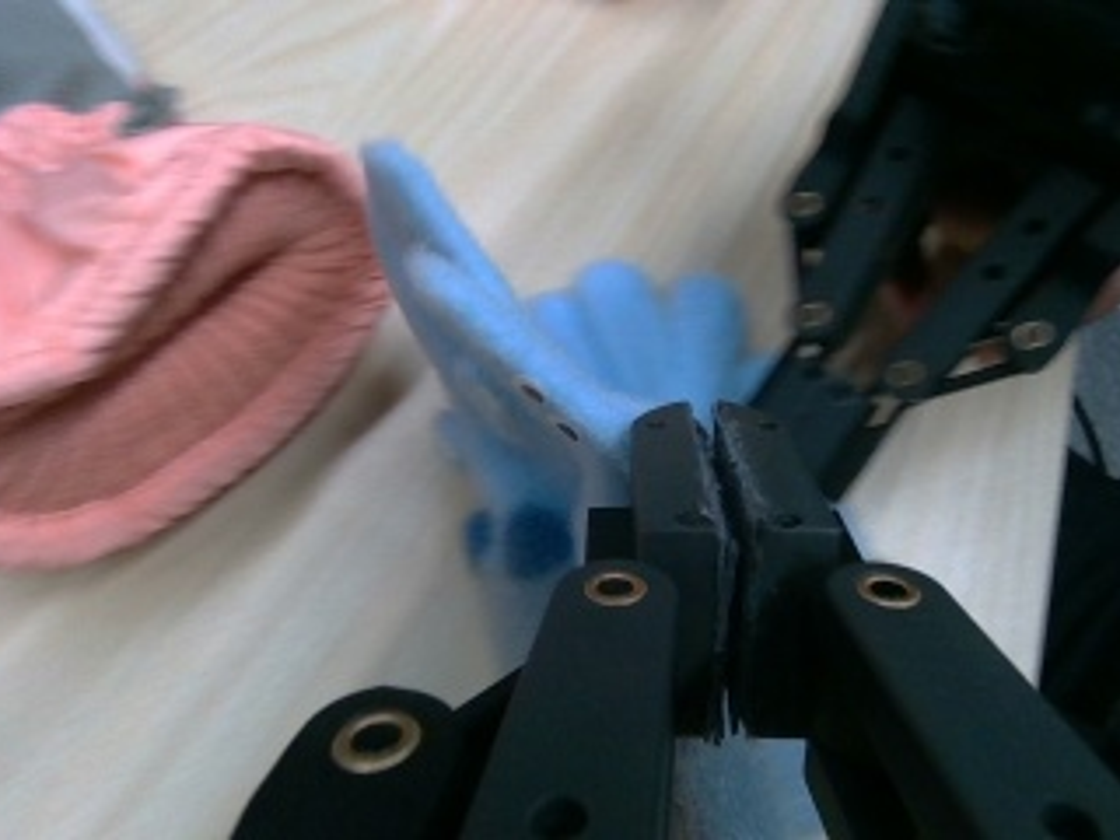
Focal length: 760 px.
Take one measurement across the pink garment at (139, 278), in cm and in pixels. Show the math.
Real size ~ 7.4 cm
Edges: (139, 138), (139, 540)
Size in the image = 540 - 138 = 402 px
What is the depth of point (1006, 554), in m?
0.183
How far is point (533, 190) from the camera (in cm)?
21.9
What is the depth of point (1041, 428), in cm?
20.7
